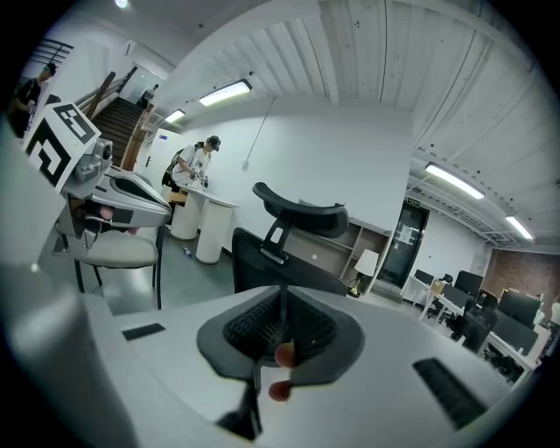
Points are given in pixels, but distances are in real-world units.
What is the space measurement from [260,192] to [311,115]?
1.721 m

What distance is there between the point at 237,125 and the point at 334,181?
1.963m

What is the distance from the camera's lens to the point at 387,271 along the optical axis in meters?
3.030

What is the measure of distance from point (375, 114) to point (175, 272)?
275.5cm

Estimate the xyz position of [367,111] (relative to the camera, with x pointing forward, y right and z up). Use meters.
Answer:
(1.134, 1.026, 1.338)

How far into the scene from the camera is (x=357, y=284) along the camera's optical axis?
3.054ft

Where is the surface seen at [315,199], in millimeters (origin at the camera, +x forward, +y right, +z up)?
(1326, 342, 240)

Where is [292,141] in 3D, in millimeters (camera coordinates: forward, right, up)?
(1489, 131, 1018)

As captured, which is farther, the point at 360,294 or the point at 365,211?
the point at 365,211

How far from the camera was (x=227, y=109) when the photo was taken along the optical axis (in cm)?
217.5

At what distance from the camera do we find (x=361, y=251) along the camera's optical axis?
1.070 m

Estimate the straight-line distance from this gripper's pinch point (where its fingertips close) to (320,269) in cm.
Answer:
31.4

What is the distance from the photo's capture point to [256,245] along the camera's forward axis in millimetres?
489

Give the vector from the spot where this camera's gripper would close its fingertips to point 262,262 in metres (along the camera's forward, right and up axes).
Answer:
(0.378, -0.065, -0.093)

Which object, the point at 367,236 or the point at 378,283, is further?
the point at 378,283

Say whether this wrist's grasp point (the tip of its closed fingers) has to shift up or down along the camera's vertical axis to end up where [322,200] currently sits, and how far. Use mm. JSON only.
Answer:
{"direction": "up", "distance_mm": 280}

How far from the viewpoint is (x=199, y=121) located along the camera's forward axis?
2.662 meters

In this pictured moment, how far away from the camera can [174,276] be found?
3.197ft

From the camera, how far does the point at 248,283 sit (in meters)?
0.574

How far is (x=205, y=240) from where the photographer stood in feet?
4.446

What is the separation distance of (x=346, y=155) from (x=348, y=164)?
0.352 ft

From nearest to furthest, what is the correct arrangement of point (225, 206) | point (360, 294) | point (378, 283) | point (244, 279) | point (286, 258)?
point (286, 258) → point (244, 279) → point (360, 294) → point (225, 206) → point (378, 283)

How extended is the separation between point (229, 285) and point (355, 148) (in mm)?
1938

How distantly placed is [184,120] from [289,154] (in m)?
4.226

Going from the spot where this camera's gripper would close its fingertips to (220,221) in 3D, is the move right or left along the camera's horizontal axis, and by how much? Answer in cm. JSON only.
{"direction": "left", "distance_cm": 67.5}

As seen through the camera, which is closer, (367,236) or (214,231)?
(367,236)

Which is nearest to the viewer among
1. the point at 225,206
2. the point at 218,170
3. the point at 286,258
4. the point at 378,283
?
the point at 286,258
